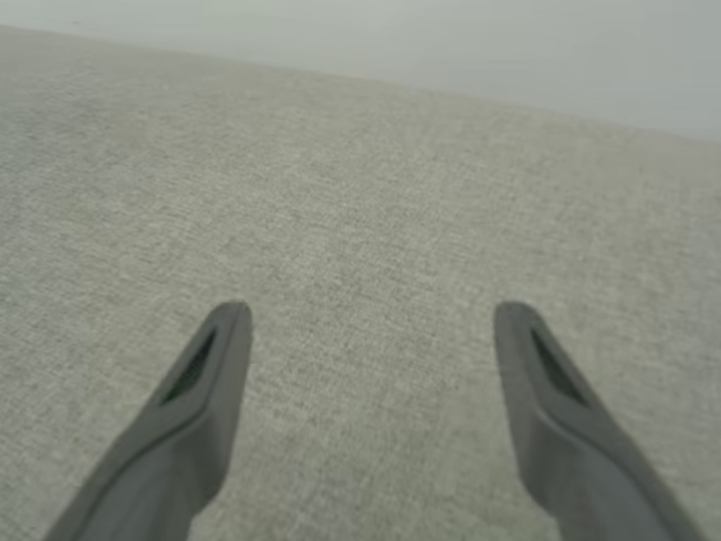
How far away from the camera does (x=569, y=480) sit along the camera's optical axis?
0.076 m

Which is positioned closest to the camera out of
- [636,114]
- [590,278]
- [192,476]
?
[192,476]

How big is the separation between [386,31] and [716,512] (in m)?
0.413

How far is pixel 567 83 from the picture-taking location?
1.386ft

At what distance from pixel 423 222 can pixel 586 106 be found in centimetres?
27.9

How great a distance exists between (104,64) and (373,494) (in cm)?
29.3

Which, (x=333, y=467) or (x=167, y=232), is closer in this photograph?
(x=333, y=467)

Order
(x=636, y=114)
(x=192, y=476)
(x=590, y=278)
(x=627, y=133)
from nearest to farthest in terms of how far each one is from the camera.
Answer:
(x=192, y=476)
(x=590, y=278)
(x=627, y=133)
(x=636, y=114)

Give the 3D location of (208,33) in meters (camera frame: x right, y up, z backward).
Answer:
(-0.131, 0.205, -0.542)

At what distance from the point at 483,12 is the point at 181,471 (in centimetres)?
40.9

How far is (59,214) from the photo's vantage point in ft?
0.691

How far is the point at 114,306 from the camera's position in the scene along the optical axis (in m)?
0.174

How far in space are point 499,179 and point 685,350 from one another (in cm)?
9.2

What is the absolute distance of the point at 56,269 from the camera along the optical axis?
18.8 cm

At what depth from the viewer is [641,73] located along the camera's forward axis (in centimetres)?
39.6

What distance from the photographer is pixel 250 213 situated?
20.6cm

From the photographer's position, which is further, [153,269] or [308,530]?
[153,269]

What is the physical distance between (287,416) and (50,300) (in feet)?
0.273

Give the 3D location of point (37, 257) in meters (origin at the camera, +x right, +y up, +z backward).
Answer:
(-0.101, 0.004, -0.193)

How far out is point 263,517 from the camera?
0.410ft

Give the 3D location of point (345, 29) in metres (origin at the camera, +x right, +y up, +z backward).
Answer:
(-0.012, 0.184, -0.478)

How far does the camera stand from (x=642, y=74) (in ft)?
1.303

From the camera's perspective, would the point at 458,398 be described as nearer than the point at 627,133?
Yes
